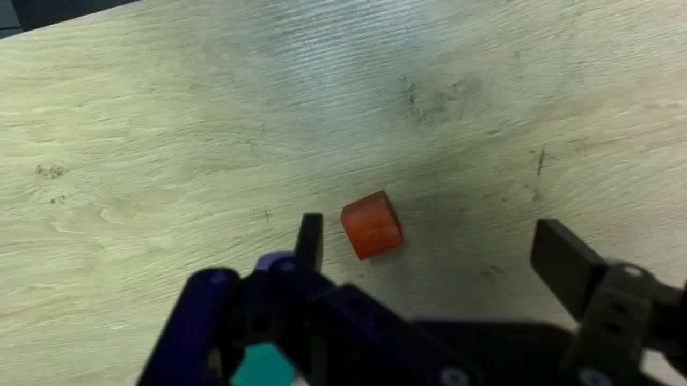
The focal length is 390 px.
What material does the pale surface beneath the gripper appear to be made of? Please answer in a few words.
Wood or wood-effect laminate

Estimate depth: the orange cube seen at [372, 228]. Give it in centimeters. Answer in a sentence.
The scene depth at the orange cube seen at [372, 228] is 30.3 centimetres.

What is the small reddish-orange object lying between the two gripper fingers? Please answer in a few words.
A small cube or block

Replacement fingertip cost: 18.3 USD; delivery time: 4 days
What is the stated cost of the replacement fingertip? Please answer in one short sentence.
The replacement fingertip costs 18.3 USD.

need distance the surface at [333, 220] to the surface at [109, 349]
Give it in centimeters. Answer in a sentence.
The actual distance between the surface at [333, 220] and the surface at [109, 349] is close to 26.7 centimetres.

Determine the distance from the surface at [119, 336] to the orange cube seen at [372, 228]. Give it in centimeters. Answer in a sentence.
The segment joining the surface at [119, 336] and the orange cube seen at [372, 228] has a length of 28.7 centimetres.

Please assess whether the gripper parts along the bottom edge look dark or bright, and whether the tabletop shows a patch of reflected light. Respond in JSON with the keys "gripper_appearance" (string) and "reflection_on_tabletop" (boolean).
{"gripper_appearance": "dark", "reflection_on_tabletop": true}

